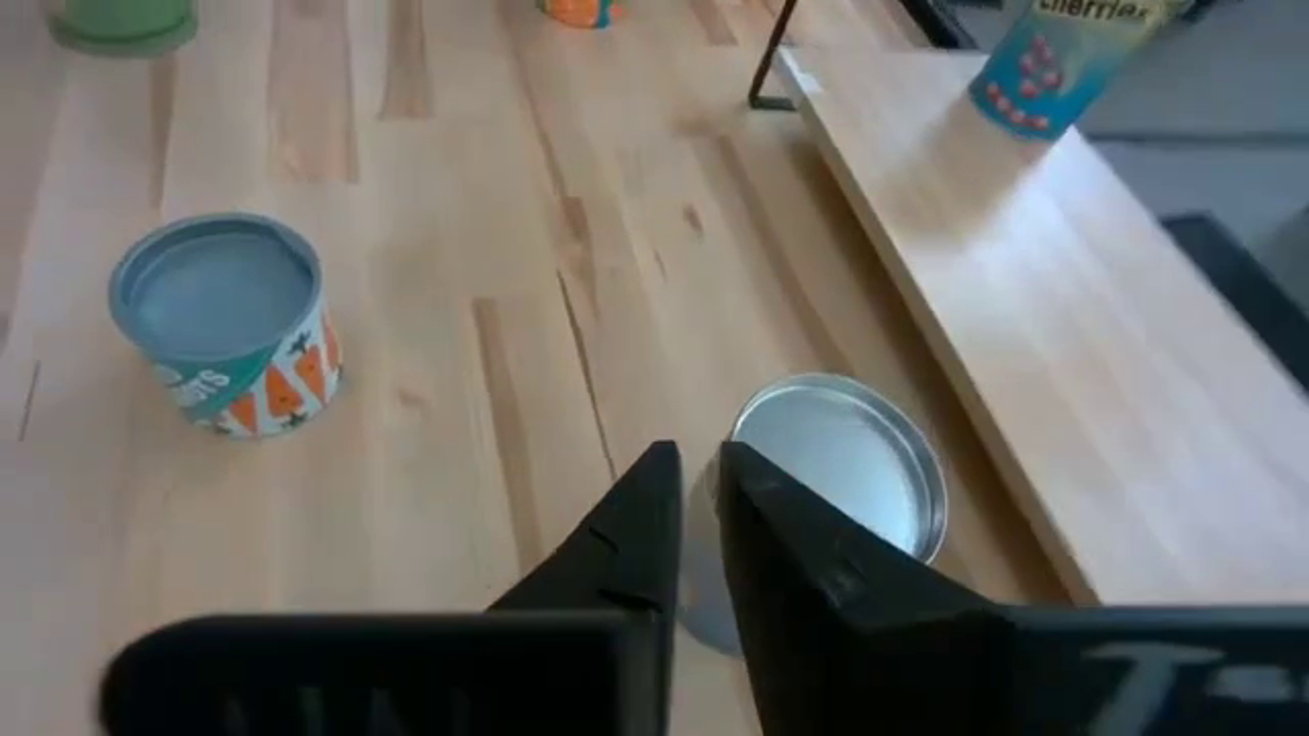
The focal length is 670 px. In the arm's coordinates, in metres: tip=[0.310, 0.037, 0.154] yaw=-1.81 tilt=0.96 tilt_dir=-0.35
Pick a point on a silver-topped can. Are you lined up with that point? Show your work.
Silver-topped can: at (839, 465)
Going straight down, the gripper lands at: (610, 663)
Offset right in the picture ≈ 0.054 m
Offset up in the picture ≈ 0.037 m
Picture right, in the arm's axes = (cos(yaw), sin(yaw)) = (cos(-1.81), sin(-1.81)) = (-0.237, -0.972)
Picture up, in the arm's axes = (-sin(yaw), cos(yaw)) = (0.972, -0.237)
Move = offset right × picture right + offset up × picture up = 0.054 × (-0.237, -0.972) + 0.037 × (0.972, -0.237) = (0.023, -0.061) m
Goal = tip + move = (0.310, 0.037) + (0.023, -0.061) = (0.333, -0.024) m
Distance to move = √(0.023² + (-0.061)²) = 0.065 m
Lined up (within 0.02 m)? 0.065 ≥ 0.02, so no
